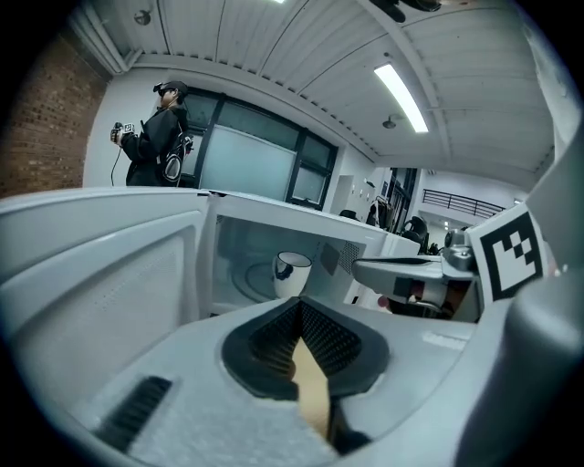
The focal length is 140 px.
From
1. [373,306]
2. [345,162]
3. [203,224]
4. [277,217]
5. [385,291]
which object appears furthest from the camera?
[345,162]

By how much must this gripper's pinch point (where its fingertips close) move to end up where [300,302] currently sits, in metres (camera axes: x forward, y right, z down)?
(-0.013, -0.004, -0.001)

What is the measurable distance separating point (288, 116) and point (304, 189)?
1.436 m

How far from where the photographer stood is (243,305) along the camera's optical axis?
251 mm

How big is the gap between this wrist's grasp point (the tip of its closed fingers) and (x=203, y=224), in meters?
0.158

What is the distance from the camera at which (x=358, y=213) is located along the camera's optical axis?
2727 mm

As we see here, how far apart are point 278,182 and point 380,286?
8.472 ft

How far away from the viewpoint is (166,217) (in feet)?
0.299

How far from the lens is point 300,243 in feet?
1.595

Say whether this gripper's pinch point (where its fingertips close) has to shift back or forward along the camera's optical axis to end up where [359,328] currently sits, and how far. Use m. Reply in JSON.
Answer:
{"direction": "back", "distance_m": 0.050}

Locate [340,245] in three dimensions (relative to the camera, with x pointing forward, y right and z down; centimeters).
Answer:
(34.6, 11.9, 3.4)

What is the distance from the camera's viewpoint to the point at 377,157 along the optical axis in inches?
117.98

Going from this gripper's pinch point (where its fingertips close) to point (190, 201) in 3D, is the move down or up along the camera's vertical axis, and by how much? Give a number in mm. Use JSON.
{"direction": "up", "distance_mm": 87}

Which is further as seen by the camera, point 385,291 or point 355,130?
point 355,130

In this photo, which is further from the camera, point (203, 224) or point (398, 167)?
point (398, 167)

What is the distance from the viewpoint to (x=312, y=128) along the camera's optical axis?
7.552 ft

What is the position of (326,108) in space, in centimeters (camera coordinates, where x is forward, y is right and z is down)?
(192.0, 55.6, -221.9)

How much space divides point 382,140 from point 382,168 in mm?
1170

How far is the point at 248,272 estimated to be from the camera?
0.366 m

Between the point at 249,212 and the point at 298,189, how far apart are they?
2.618 meters

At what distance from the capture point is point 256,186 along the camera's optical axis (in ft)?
7.614

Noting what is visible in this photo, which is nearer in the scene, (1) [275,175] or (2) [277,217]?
(2) [277,217]

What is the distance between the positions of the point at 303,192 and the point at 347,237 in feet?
8.664

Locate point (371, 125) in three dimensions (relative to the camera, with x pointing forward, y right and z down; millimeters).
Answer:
(2005, 1449, -2028)

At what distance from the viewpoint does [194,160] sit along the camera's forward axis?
1.763 meters

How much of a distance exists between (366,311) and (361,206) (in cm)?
305.3

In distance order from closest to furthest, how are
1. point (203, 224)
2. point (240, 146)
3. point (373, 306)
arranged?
point (203, 224), point (373, 306), point (240, 146)
